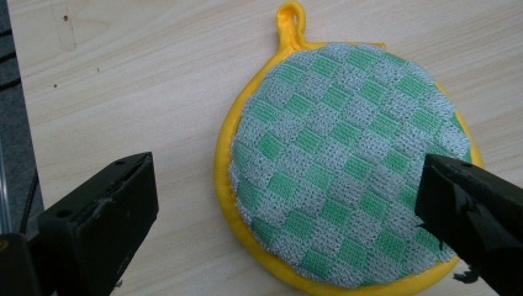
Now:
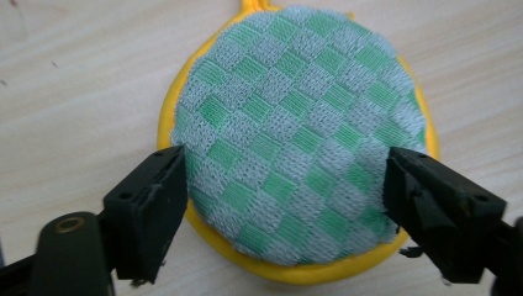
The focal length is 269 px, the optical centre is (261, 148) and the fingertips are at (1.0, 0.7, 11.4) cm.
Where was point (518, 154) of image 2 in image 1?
out of view
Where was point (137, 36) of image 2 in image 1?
[170, 45]
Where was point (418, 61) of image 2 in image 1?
[429, 63]
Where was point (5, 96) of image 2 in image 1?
[55, 98]
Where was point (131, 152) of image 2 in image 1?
[162, 146]
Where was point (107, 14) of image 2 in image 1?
[145, 26]
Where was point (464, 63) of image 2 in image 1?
[473, 65]
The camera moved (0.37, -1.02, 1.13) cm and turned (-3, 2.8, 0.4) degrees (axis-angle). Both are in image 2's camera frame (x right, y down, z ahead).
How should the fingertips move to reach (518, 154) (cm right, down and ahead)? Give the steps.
Same point in image 1: out of view, so can't triangulate
Depth ≈ 13.7 cm
Right of the camera = (x − centre x) × depth / focal length = (518 − 261) × 13.7 / 269 = 13.1 cm
Down from the camera = (y − centre y) × depth / focal length = (154 − 148) × 13.7 / 269 = 0.3 cm
Offset = (right, down, depth) − fingertips = (13.1, 0.3, 13.7) − (1.0, 0.7, 11.4) = (12.1, -0.4, 2.3) cm
Between the fingers? no
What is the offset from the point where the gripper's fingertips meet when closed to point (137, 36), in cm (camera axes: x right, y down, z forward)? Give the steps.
Same point in image 1: (170, 45)
Lens distortion: small
Without the rotation = (170, 45) rotated by (3, -2.8, -0.4) degrees = (152, 27)
Disparity in x = 152 − 137 = 15 px
Pixels from centre = 152 − 261 = -109 px
Depth = (focal length × move right − pixels from centre × move ahead) / disparity = (269 × 0.37 − (-109) × 1.13) / 15 = (99.53 − (-123.17)) / 15 = 222.7 / 15 = 14.8 cm
Right of the camera = (x − centre x) × depth / focal length = (137 − 261) × 14.8 / 269 = -6.8 cm
Down from the camera = (y − centre y) × depth / focal length = (36 − 148) × 14.8 / 269 = -6.2 cm
Offset = (right, down, depth) − fingertips = (-6.8, -6.2, 14.8) − (1.0, 0.7, 11.4) = (-7.8, -6.9, 3.4) cm
Between the fingers? no
